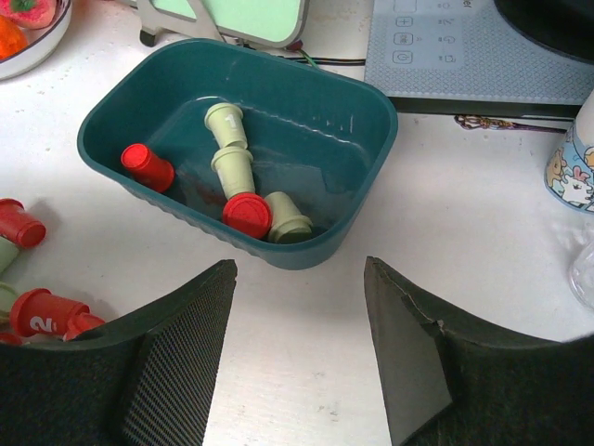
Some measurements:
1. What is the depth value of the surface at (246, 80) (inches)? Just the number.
13.7
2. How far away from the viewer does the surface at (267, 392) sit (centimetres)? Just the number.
24.9
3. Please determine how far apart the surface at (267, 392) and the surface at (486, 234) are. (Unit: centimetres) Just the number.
20.6
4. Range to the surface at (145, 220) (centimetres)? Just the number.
32.8
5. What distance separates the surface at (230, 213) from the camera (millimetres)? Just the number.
265
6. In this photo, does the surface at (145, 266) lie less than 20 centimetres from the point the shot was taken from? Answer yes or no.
No.
